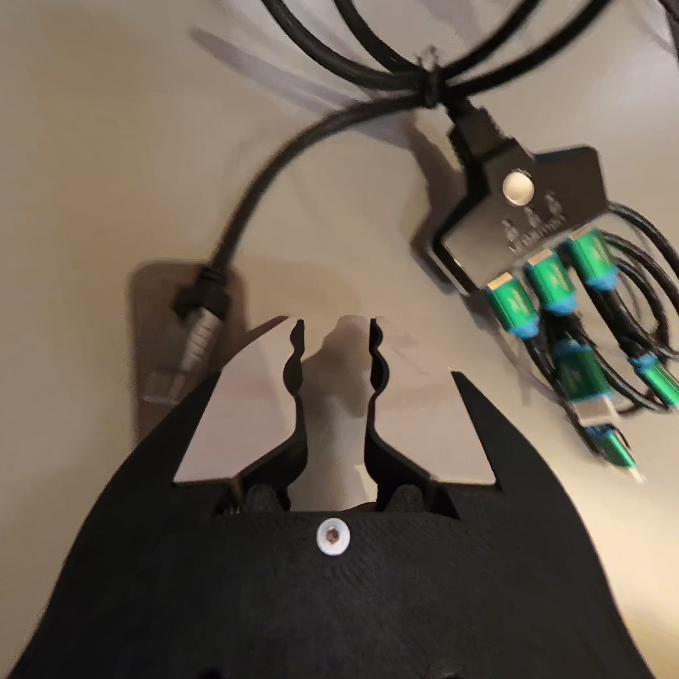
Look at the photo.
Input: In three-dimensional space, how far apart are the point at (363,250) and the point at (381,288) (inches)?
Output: Straight line: 0.9 in.
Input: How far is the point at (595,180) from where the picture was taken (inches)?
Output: Close to 6.0 in.
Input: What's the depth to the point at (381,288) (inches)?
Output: Maybe 6.5 in.
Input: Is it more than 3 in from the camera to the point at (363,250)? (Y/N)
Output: Y.
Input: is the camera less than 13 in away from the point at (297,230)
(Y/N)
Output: Y.
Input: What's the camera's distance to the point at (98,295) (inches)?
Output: Around 5.0 in.
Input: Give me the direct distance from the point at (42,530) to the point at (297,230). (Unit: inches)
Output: About 6.6 in, straight-line.
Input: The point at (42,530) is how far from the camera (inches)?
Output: About 4.4 in.
